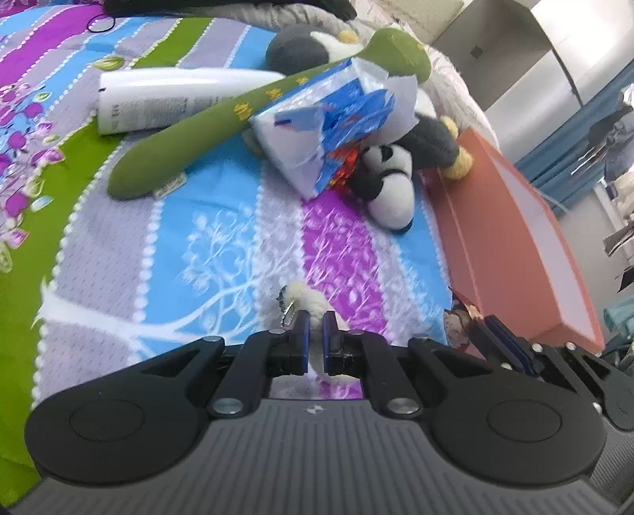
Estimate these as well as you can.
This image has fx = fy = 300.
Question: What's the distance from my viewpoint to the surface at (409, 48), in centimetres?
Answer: around 32.6 cm

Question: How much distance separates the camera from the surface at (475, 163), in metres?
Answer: around 0.363 m

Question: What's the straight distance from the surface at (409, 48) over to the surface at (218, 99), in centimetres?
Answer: around 27.4 cm

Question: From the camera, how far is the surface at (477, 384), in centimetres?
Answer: around 6.2 cm

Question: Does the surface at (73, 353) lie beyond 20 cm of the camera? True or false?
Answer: false

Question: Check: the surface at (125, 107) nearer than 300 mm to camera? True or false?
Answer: true

